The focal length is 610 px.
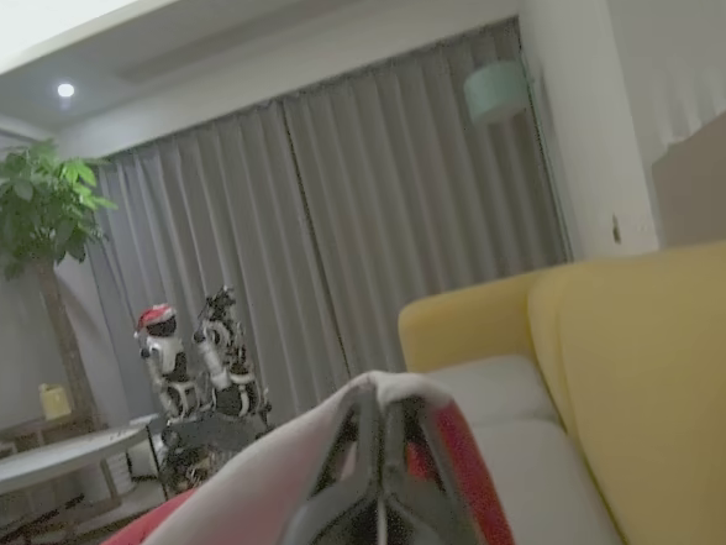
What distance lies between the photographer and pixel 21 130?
12.761ft

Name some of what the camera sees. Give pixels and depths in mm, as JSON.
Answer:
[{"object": "leafy green potted plant", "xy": [24, 205], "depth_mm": 3302}, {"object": "low round white table", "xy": [36, 465], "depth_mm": 2078}]

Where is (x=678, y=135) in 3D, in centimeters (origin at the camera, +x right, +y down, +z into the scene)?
(77.7, -33.5, 153.1)

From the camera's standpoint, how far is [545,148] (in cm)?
346.8

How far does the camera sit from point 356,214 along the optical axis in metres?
3.793

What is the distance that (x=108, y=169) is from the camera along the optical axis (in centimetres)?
419.3

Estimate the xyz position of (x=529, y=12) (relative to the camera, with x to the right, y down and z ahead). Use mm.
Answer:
(794, -1227, 3063)

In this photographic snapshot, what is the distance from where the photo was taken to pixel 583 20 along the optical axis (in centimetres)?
196.1

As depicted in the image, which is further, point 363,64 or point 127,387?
point 127,387

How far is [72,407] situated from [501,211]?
2612 millimetres

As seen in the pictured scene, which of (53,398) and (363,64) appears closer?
(53,398)

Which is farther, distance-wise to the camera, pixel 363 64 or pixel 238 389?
pixel 363 64

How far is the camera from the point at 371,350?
376.4 cm

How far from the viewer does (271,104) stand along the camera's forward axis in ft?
12.844

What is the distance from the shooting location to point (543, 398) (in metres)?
1.689

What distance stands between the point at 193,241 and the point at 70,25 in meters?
1.364

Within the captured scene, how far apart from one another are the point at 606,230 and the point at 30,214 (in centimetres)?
289.3

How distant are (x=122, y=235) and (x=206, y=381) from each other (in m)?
1.593
